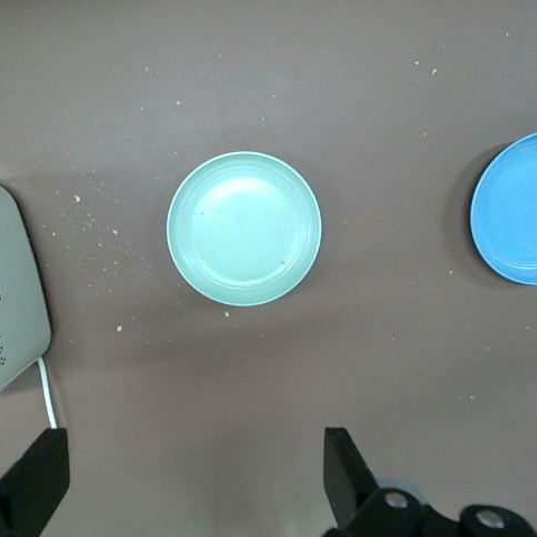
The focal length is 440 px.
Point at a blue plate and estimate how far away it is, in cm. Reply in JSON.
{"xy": [533, 206], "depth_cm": 56.3}
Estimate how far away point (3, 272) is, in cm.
48.7
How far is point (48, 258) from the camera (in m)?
0.58
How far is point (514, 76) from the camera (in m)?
0.54
